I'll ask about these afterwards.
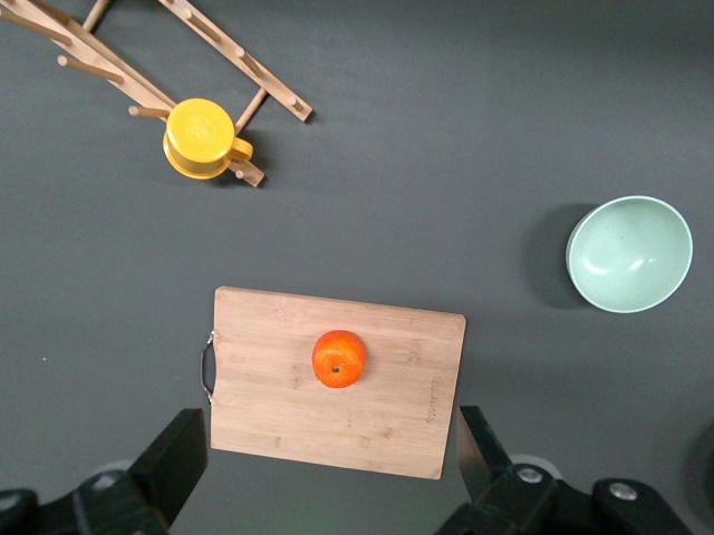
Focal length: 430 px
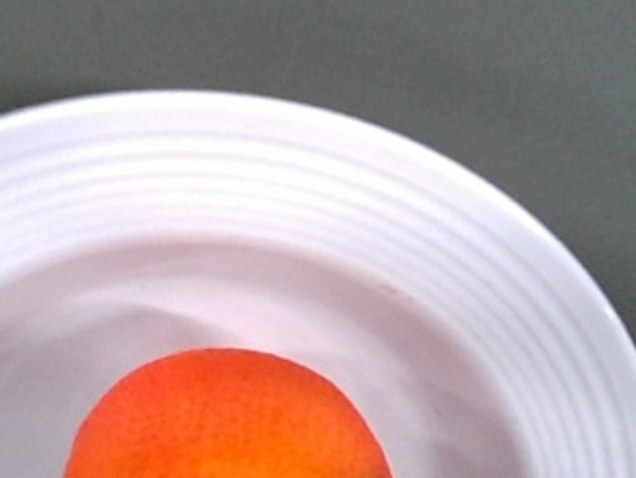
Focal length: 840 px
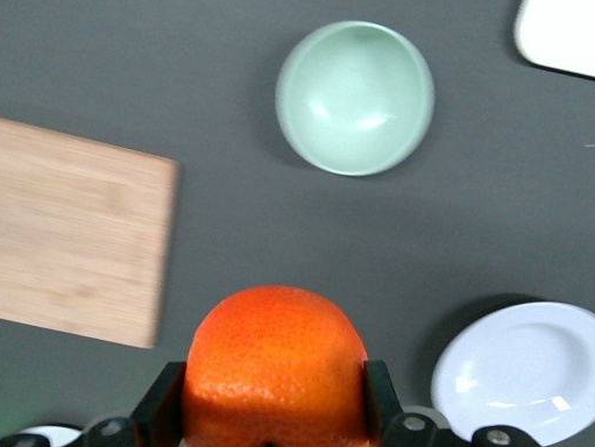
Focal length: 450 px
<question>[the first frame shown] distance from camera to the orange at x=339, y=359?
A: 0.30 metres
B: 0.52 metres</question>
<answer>B</answer>
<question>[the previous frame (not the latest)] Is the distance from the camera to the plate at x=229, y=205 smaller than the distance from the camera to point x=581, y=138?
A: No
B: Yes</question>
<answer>B</answer>
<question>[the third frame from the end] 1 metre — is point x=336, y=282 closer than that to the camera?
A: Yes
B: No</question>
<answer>A</answer>
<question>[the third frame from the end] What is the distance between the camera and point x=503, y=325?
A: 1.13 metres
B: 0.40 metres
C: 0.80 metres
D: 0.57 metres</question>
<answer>D</answer>
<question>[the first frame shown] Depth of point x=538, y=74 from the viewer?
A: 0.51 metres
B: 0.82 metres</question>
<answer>A</answer>
